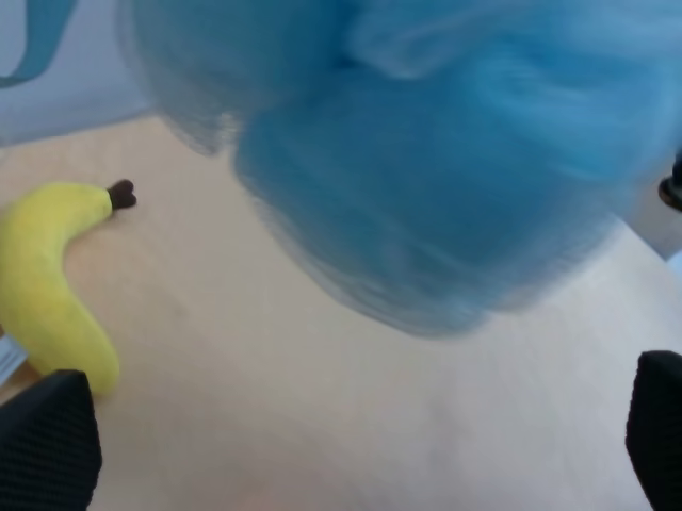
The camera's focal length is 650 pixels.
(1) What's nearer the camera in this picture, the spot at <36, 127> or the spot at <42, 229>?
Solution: The spot at <42, 229>.
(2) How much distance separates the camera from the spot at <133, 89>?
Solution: About 61.9 centimeters.
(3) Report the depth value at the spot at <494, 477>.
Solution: About 51.5 centimeters.
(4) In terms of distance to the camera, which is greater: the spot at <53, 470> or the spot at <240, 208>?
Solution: The spot at <240, 208>.
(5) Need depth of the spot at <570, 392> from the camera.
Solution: About 61.0 centimeters.
